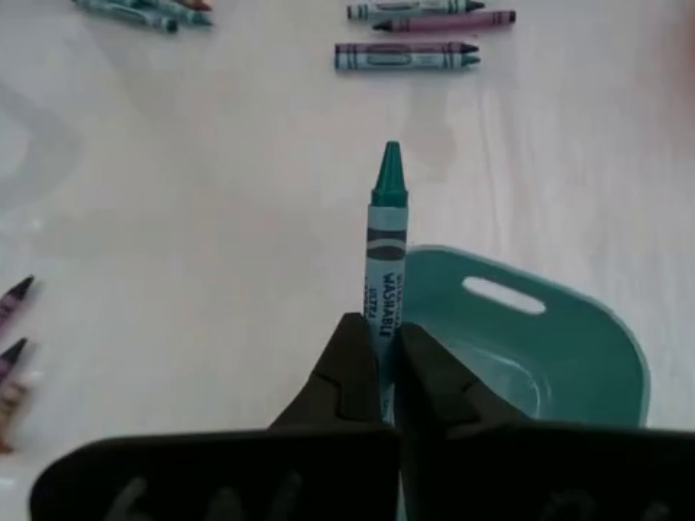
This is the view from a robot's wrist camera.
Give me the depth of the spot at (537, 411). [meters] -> 0.211
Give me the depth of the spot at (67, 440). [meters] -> 0.217
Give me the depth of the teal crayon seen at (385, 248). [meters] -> 0.098
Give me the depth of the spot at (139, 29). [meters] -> 0.330
